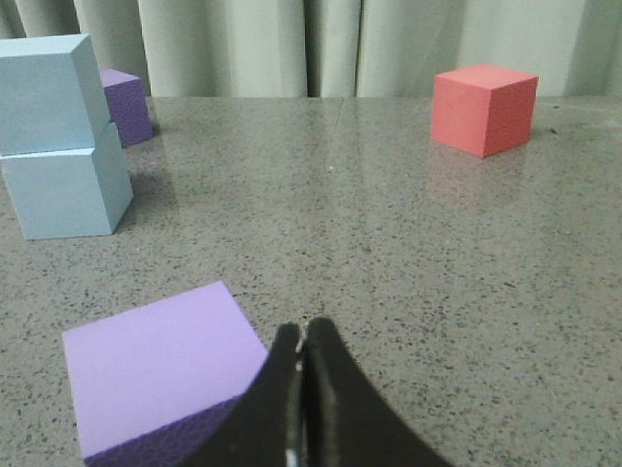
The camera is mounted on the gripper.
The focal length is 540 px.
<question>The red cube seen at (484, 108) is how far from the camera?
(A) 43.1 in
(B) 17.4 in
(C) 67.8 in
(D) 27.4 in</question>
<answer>B</answer>
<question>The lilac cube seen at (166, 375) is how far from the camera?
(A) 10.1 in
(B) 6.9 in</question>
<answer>B</answer>
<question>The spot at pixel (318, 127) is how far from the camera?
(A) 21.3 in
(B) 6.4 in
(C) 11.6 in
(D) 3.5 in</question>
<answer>A</answer>
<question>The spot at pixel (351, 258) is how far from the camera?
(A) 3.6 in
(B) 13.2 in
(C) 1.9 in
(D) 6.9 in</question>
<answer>B</answer>
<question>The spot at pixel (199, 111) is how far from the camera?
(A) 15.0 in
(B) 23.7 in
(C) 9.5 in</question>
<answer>B</answer>
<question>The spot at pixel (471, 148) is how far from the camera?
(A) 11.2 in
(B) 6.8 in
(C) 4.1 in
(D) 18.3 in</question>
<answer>D</answer>
